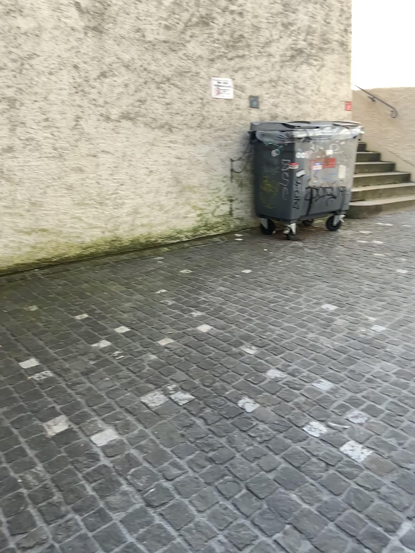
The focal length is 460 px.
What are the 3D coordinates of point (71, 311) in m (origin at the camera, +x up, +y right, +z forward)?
(-0.27, -1.02, 3.43)

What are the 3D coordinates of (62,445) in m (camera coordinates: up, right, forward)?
(-0.74, -0.63, 2.00)

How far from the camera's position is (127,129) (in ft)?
15.3

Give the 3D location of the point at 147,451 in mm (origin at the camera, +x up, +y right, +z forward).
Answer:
(-750, -261, 1958)

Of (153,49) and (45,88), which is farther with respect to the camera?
(153,49)

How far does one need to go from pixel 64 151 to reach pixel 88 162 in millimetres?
249

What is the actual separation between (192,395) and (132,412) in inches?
12.6

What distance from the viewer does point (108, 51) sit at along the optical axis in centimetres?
441

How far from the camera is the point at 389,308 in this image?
3.43 metres

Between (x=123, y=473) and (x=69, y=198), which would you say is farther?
(x=69, y=198)

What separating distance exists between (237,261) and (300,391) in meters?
2.38

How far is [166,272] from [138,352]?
157 cm

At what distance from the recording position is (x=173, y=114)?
496cm

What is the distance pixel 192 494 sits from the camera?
1727 mm

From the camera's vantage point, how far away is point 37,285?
13.1 ft

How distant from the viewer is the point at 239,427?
6.90ft

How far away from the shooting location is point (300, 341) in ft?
9.57

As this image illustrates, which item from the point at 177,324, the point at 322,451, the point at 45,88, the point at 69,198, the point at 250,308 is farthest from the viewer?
the point at 69,198

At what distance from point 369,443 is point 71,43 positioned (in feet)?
13.4

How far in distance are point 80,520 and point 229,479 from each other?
565 mm

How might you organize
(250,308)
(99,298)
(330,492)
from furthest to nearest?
1. (99,298)
2. (250,308)
3. (330,492)

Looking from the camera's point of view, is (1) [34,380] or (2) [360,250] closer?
(1) [34,380]

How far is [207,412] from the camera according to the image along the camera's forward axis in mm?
2217
